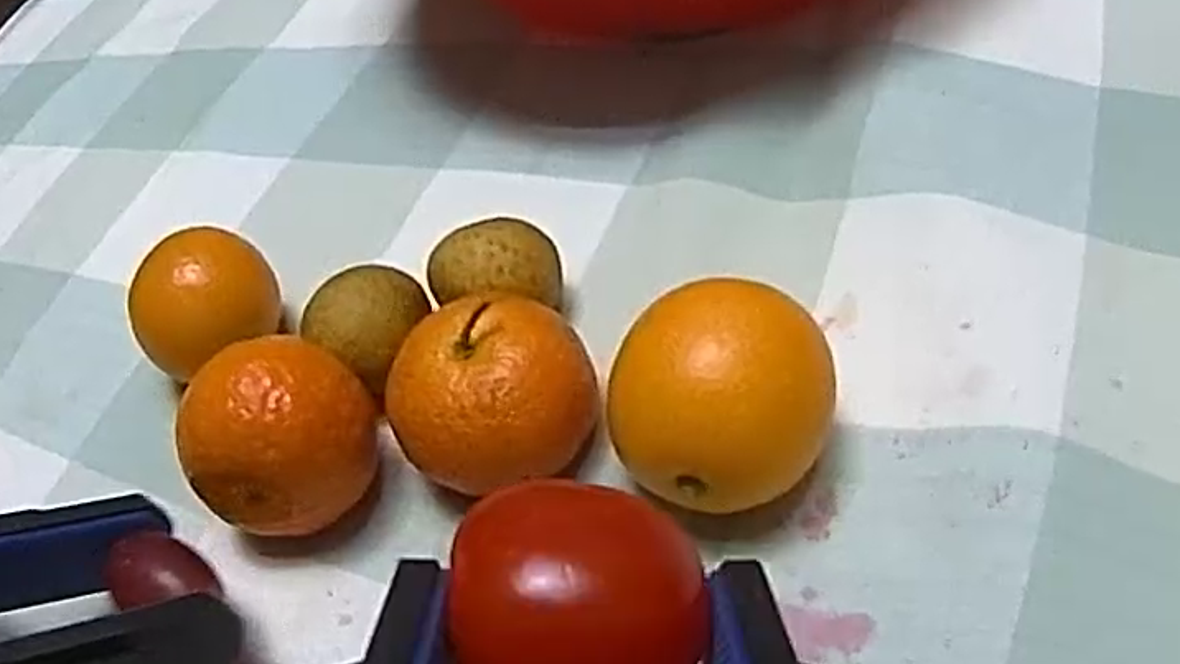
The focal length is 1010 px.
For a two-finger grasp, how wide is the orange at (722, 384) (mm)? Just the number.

36

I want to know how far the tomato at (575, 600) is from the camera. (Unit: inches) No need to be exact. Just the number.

4

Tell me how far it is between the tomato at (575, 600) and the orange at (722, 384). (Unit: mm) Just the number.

54

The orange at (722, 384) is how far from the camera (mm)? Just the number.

152

